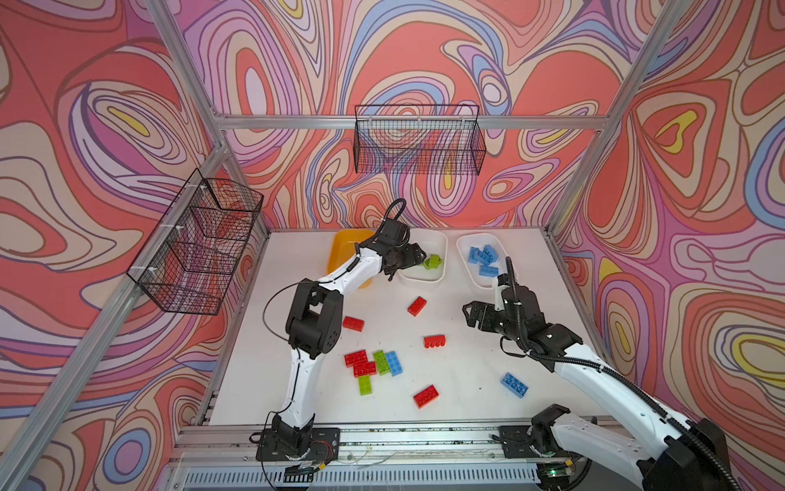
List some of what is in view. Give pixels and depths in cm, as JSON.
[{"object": "blue lego brick", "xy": [475, 255], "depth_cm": 111.4}, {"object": "blue lego brick", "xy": [486, 257], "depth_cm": 111.6}, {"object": "red lego brick", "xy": [428, 395], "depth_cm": 81.1}, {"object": "blue lego brick", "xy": [514, 385], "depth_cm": 82.5}, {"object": "blue lego brick cluster", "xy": [393, 359], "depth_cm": 87.5}, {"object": "green lego brick", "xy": [364, 382], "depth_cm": 83.3}]
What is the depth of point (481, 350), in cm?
90.9
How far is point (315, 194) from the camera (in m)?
1.16
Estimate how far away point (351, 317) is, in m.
0.97
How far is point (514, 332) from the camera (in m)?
0.65
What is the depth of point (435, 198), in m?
1.19
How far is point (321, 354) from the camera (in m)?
0.59
